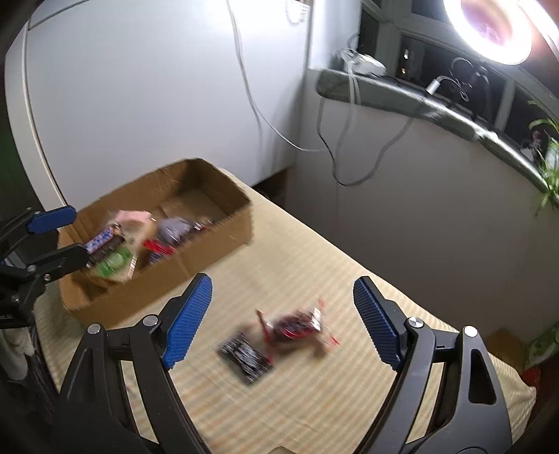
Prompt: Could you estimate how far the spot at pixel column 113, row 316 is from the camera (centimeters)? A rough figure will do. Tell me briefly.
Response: Somewhere near 16 cm.

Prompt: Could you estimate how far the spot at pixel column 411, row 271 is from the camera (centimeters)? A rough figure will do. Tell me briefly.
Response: Somewhere near 56 cm.

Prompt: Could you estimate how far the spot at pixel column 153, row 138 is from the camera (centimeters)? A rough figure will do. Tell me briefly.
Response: Somewhere near 32 cm.

